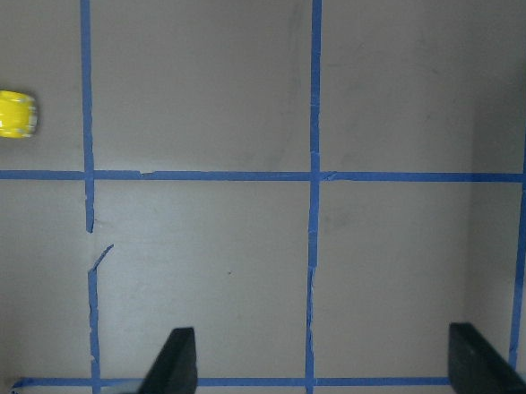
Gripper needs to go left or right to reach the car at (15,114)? left
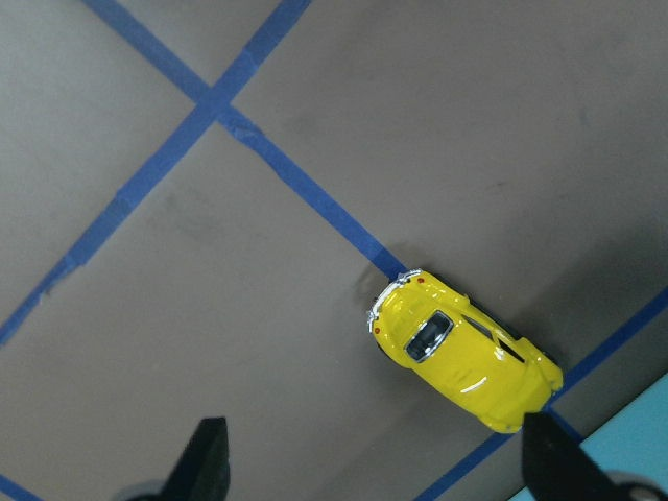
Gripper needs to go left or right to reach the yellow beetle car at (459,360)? right
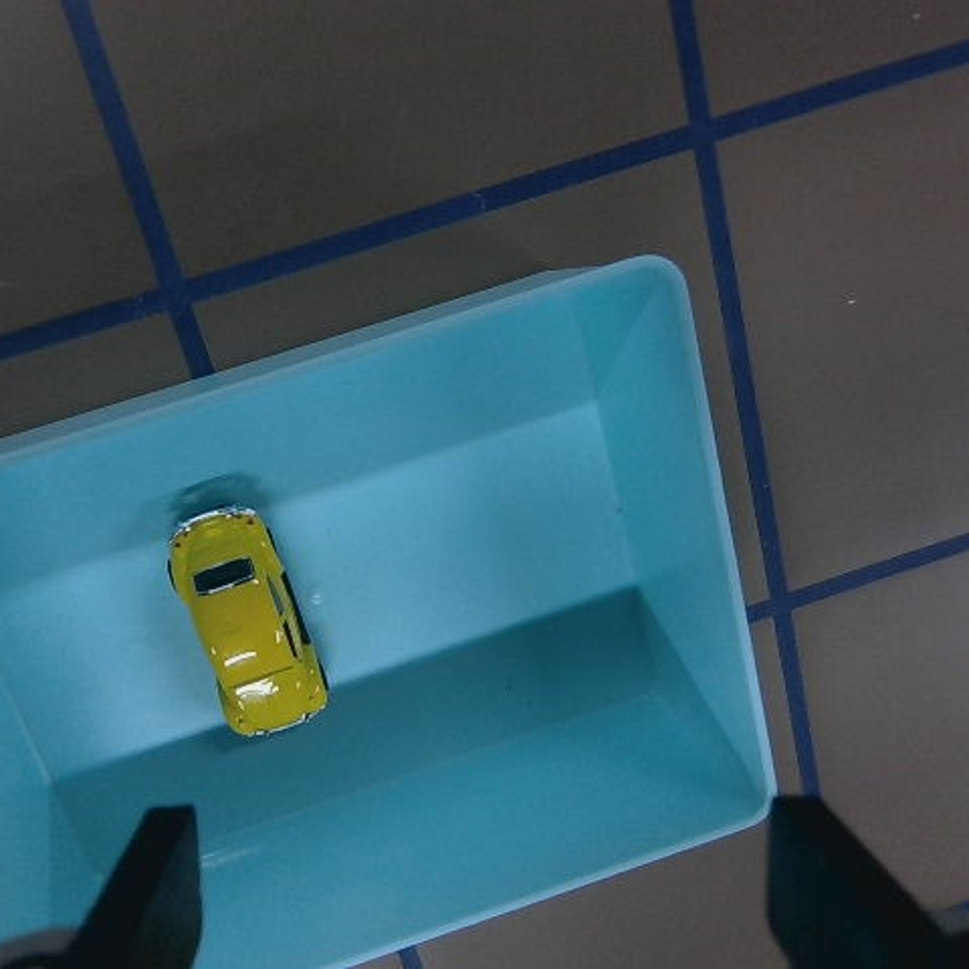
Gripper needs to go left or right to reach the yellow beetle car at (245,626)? left
